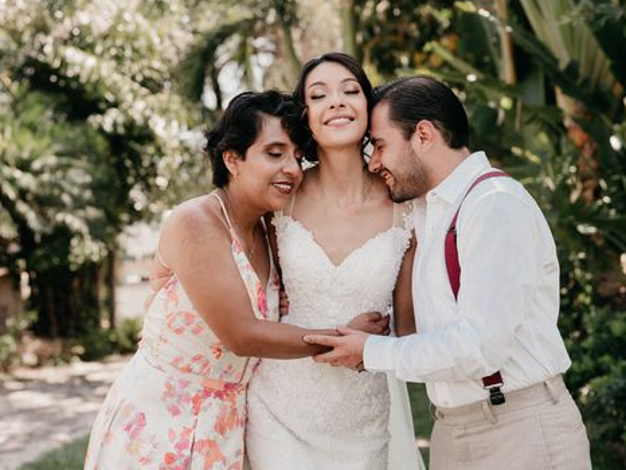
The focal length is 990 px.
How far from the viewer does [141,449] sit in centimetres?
307

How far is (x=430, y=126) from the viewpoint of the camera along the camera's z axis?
2.86 m

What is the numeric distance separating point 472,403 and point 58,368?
11.5 metres

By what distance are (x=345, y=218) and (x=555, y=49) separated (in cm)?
426

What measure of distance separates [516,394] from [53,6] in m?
9.67

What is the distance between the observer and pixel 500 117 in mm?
8398

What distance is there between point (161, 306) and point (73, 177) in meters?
10.1

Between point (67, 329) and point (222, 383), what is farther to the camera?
point (67, 329)

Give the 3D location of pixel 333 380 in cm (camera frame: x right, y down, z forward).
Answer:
(7, 46, 317)

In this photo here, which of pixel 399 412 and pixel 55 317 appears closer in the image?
pixel 399 412

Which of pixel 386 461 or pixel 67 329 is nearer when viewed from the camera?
pixel 386 461

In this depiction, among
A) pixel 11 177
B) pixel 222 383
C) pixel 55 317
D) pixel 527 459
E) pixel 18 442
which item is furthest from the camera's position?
pixel 55 317

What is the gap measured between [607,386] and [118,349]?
35.1 feet

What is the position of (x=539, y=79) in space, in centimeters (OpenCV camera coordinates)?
(174, -119, 758)

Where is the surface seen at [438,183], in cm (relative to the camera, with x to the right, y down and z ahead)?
(37, -15, 288)

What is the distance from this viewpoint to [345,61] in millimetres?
3195

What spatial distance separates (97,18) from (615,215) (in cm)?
973

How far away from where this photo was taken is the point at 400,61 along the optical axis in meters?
11.7

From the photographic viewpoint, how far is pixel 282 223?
331 cm

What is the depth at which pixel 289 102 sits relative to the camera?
3124 millimetres

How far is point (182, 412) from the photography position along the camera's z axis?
10.1 feet

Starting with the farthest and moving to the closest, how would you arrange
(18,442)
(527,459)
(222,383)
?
1. (18,442)
2. (222,383)
3. (527,459)

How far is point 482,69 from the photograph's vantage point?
8.51m
